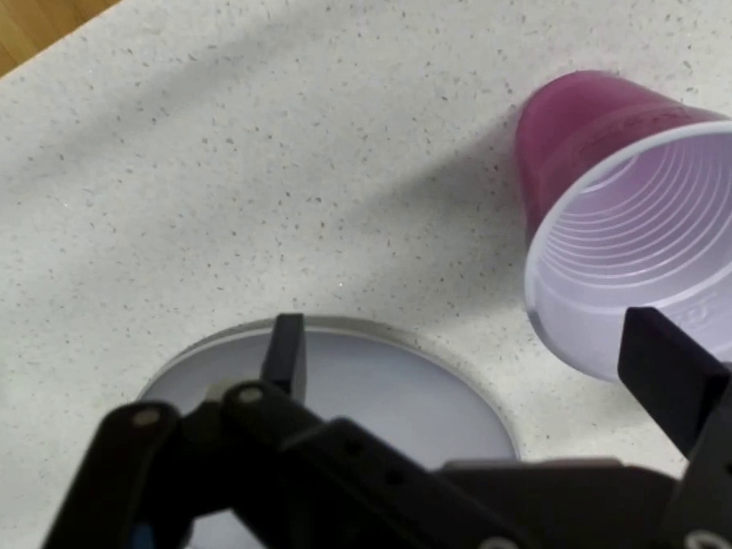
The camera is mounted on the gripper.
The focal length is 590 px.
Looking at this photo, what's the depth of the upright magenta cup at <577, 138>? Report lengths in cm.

19.2 centimetres, roughly.

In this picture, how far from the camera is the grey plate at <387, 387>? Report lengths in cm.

36.5 centimetres from the camera.

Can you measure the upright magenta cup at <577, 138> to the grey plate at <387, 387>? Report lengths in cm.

Looks like 21.4 centimetres.

